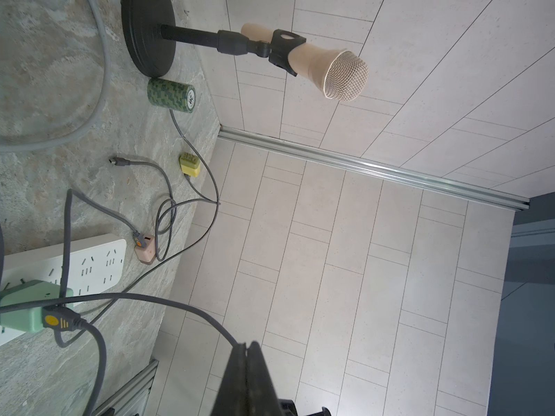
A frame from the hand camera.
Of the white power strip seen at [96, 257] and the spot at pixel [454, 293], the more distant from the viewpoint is the spot at pixel [454, 293].
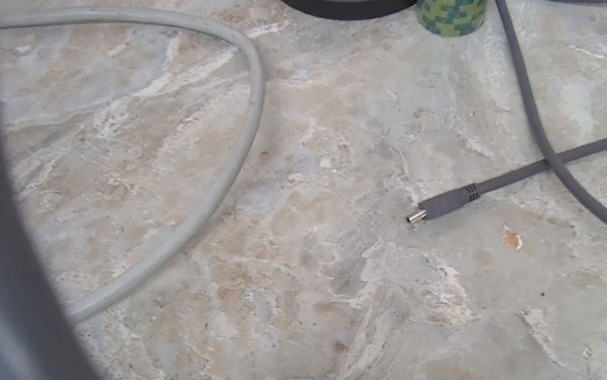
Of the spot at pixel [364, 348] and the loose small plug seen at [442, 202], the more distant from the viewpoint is the loose small plug seen at [442, 202].
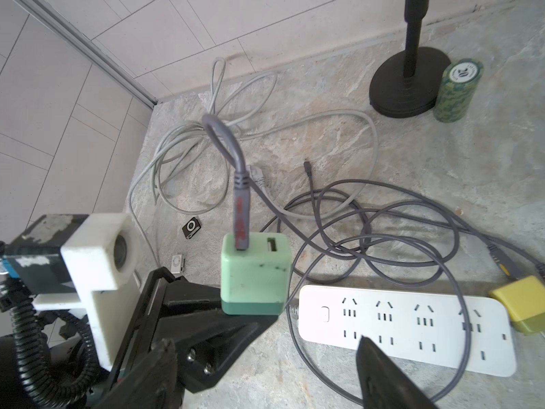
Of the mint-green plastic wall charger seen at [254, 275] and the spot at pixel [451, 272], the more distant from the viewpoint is the spot at pixel [451, 272].
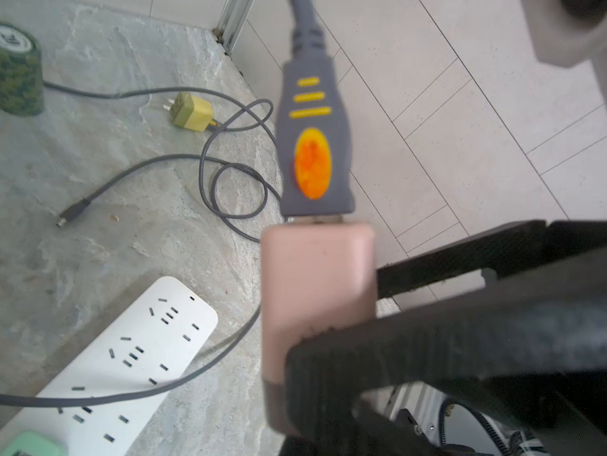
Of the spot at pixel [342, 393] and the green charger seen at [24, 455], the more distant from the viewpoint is the green charger seen at [24, 455].
